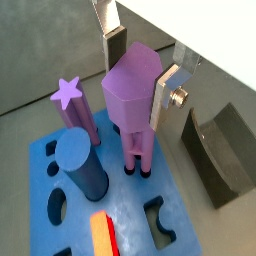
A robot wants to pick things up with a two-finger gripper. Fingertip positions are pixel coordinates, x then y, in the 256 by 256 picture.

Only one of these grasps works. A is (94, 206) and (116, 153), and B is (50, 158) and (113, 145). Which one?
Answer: B

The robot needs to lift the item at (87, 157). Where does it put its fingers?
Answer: [[60, 184], [100, 141]]

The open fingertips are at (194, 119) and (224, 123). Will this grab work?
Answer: No

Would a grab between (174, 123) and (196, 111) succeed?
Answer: No

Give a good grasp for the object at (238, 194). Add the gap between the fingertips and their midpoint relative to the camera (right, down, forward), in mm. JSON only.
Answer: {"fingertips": [[190, 168], [214, 155]], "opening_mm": 49, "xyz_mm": [138, 43, 276]}

